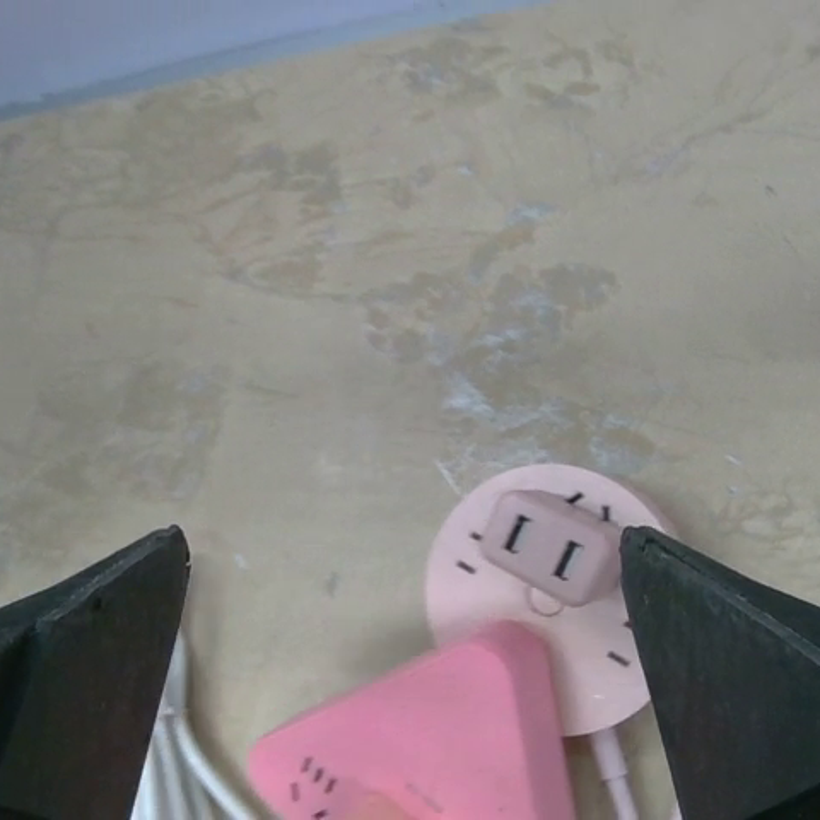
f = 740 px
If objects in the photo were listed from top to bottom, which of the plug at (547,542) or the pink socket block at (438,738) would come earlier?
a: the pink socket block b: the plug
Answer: b
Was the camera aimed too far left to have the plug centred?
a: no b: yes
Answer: b
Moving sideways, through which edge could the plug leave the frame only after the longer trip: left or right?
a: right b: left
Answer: b
